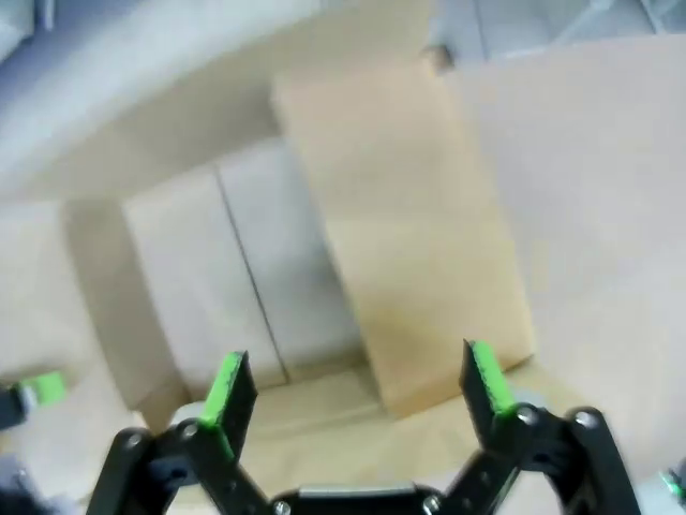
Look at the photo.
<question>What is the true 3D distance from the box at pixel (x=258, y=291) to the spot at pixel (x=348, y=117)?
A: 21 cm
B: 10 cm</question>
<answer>A</answer>
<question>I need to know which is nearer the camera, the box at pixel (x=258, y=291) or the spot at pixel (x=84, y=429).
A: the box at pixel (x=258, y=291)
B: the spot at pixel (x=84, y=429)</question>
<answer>B</answer>
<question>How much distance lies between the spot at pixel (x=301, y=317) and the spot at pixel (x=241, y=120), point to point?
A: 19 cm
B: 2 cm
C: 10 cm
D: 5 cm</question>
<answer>A</answer>
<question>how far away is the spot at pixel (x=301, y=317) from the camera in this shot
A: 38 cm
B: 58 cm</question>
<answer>A</answer>
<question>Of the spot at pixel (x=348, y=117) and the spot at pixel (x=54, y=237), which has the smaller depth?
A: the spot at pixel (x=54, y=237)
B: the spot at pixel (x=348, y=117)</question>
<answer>B</answer>
